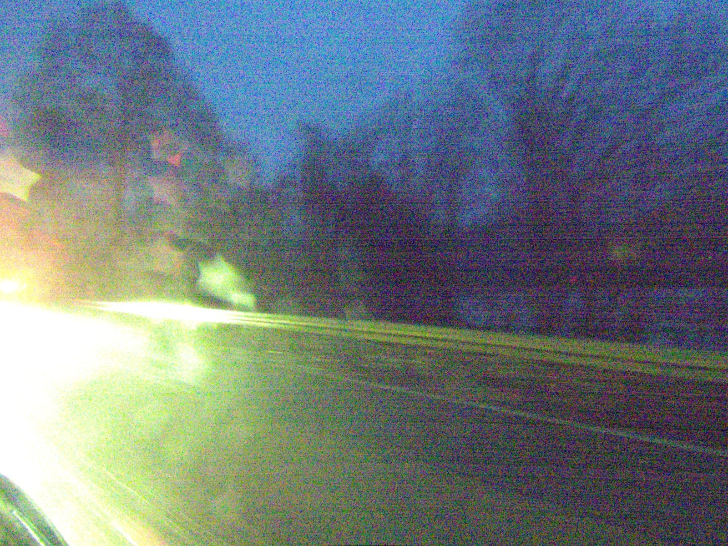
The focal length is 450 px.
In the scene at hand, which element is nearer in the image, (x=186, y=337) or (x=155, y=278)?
(x=186, y=337)

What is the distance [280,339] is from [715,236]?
2323 cm

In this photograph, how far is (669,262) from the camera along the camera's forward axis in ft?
78.5

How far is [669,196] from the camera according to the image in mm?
24011

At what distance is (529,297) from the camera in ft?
92.6

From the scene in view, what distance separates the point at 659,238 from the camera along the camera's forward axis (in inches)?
903

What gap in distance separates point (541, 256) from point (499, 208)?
4.18 meters

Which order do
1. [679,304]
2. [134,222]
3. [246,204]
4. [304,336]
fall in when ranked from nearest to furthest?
[304,336]
[679,304]
[134,222]
[246,204]

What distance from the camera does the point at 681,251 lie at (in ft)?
76.4

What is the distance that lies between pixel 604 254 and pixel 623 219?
8.90ft

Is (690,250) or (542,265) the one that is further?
(542,265)

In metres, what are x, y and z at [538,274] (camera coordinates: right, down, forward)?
(10.69, 0.08, 27.57)

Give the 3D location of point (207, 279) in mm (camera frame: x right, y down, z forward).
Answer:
(-21798, 812, 63847)

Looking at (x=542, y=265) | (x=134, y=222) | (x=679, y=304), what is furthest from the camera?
(x=542, y=265)

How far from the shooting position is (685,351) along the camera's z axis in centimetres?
443

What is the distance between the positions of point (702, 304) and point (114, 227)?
108ft

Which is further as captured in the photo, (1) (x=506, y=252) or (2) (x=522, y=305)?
(2) (x=522, y=305)

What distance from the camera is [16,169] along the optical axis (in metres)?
34.7

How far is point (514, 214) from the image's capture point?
29105mm

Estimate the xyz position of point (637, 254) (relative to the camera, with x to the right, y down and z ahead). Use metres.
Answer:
(14.49, -0.96, 23.65)

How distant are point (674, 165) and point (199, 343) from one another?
2532cm

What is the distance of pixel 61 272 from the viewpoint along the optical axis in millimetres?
37689

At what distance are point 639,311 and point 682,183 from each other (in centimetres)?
708
